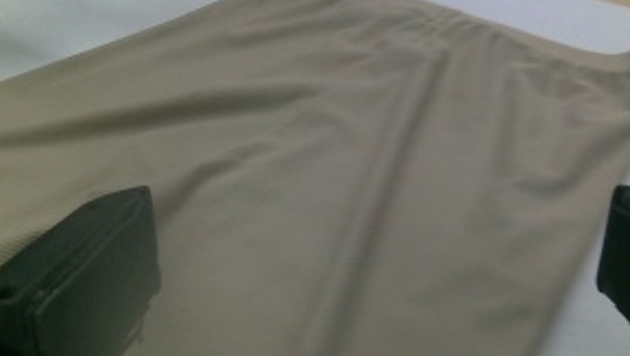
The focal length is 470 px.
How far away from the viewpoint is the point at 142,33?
34.1 centimetres

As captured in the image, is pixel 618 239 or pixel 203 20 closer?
pixel 618 239

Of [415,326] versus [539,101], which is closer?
[415,326]

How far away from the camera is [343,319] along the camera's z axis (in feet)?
0.541

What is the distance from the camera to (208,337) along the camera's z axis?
0.164m

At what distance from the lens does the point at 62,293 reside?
63 mm

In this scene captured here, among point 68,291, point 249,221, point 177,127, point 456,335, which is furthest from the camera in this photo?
point 177,127

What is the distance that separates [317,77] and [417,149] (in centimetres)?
8.5

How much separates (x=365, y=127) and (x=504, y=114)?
0.077 metres

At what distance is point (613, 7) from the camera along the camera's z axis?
0.356m

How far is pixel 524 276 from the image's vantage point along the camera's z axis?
0.577 feet

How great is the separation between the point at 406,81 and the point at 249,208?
0.128m

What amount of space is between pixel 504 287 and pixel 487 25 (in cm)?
22.2

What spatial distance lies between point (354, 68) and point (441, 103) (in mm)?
61

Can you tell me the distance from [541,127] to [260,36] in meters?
0.194

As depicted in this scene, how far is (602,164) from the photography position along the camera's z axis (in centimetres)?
21.9

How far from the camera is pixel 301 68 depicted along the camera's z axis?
0.293 m

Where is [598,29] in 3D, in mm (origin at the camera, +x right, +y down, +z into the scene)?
(203, -106, 327)

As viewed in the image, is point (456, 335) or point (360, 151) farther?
point (360, 151)

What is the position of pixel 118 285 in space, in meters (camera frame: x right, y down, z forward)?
(-0.032, 0.018, 0.079)

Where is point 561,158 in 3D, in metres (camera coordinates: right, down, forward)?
(0.120, -0.010, 0.224)

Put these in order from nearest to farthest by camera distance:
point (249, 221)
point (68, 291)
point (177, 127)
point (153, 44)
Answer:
1. point (68, 291)
2. point (249, 221)
3. point (177, 127)
4. point (153, 44)

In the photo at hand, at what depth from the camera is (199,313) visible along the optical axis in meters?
0.171
